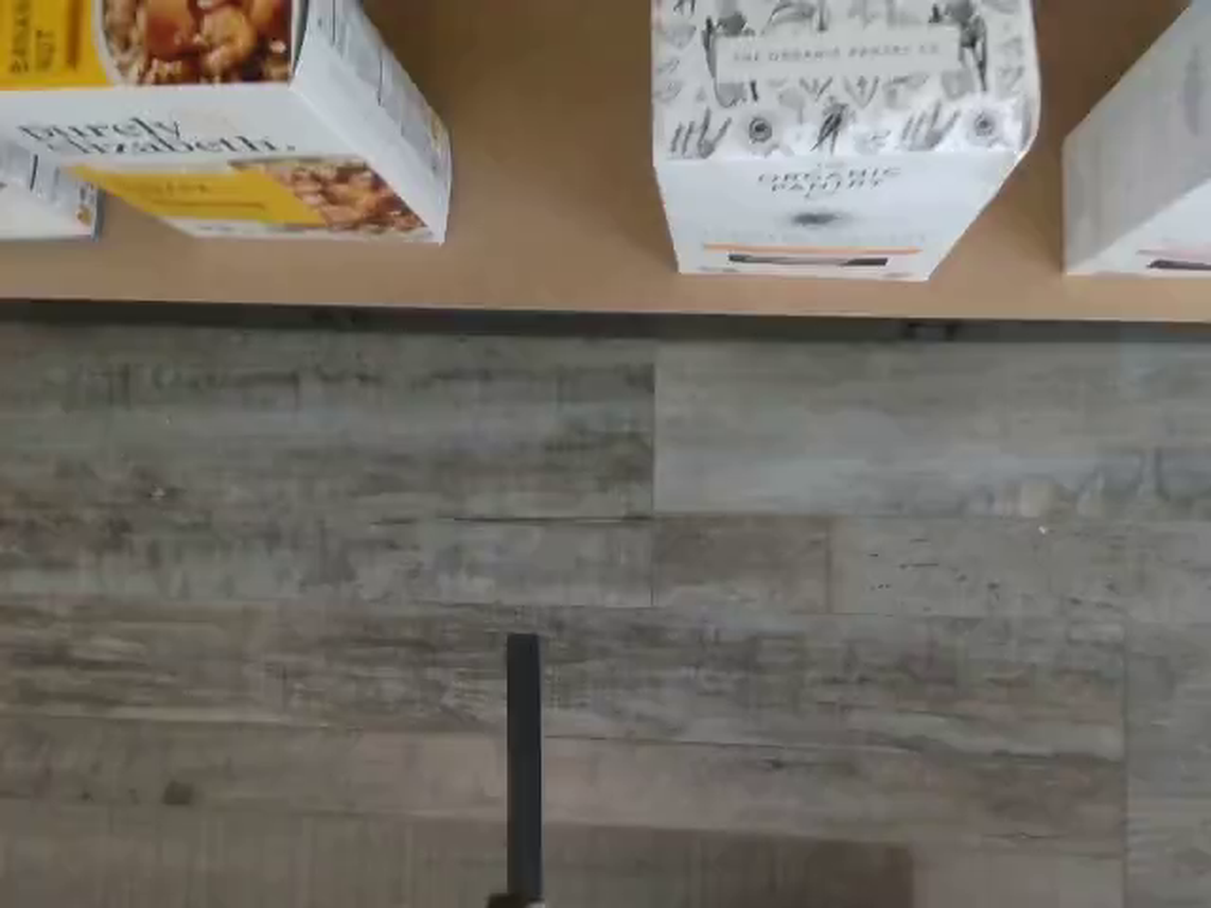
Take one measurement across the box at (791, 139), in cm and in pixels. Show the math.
Physical span ≈ 12.1 cm
Edges: (655, 139), (1032, 139)
Apparent span = 1032 − 655 = 377 px
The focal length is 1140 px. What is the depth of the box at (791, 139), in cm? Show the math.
Distance = focal length × physical span ÷ apparent span = 1140 × 12.1 ÷ 377 = 36.6 cm
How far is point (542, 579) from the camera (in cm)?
63.1
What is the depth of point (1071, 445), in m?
0.61
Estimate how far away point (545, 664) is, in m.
0.63
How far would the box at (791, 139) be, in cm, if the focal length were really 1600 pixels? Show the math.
Distance = focal length × physical span ÷ apparent span = 1600 × 12.1 ÷ 377 = 51.4 cm
